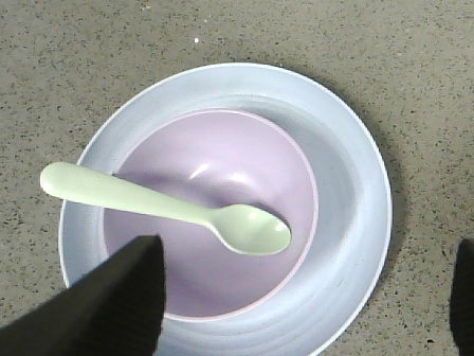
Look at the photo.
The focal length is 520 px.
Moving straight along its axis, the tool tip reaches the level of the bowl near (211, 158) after 24 cm.
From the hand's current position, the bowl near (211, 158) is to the left.
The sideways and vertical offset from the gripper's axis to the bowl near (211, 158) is 7 cm left and 7 cm down.
